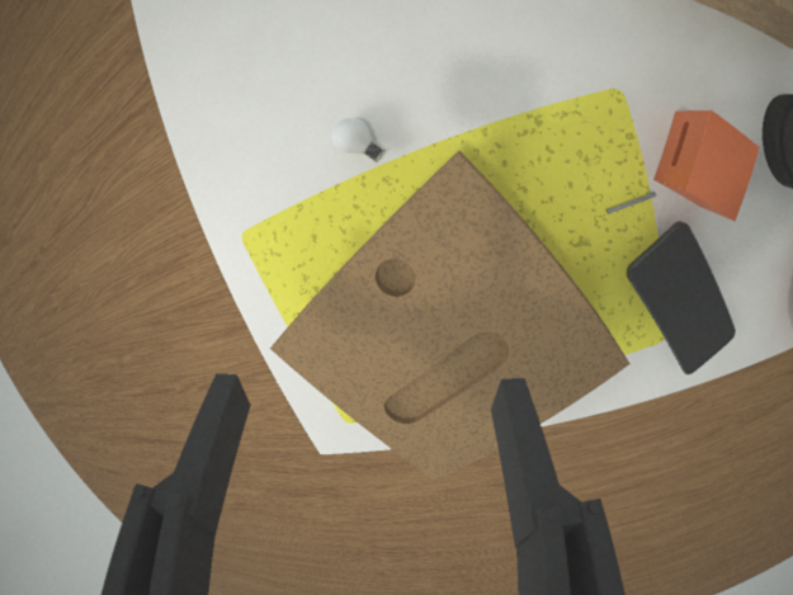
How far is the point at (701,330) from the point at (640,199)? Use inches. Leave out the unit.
6
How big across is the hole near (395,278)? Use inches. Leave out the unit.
1
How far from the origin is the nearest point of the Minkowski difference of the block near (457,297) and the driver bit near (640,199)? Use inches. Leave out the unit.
2
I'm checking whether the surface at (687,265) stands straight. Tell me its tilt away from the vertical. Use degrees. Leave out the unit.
90
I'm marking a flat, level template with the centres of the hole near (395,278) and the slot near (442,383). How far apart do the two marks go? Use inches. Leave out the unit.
3
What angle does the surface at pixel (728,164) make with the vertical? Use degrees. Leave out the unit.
90
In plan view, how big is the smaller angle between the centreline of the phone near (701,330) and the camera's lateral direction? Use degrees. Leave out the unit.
43
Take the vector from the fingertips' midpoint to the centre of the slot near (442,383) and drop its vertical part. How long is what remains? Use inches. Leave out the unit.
3
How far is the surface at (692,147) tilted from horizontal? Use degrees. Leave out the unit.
90
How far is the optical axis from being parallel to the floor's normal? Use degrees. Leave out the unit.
26
